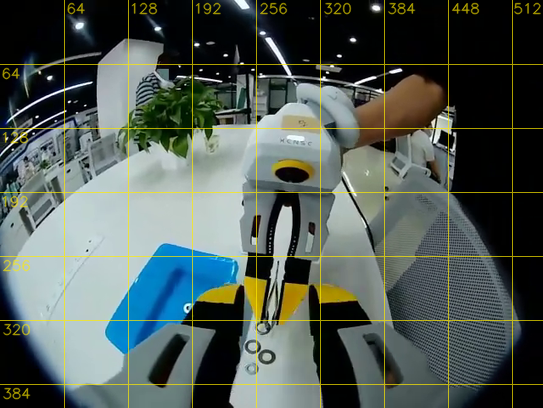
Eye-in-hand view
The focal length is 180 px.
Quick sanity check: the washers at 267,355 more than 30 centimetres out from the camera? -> no
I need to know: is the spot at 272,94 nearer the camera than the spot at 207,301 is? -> no
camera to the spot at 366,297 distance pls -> Looking through the camera, the spot at 366,297 is about 21.2 centimetres away.
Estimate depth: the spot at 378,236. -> From the viewpoint of this photo, the spot at 378,236 is 32.6 centimetres away.
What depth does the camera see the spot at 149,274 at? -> Relative to the camera, the spot at 149,274 sits at a depth of 18.2 centimetres.
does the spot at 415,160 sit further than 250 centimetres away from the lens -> no
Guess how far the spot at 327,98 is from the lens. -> The distance from the camera to the spot at 327,98 is 10.5 centimetres.
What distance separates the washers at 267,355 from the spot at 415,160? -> Measured point to point, the washers at 267,355 and the spot at 415,160 are 220.7 centimetres apart.
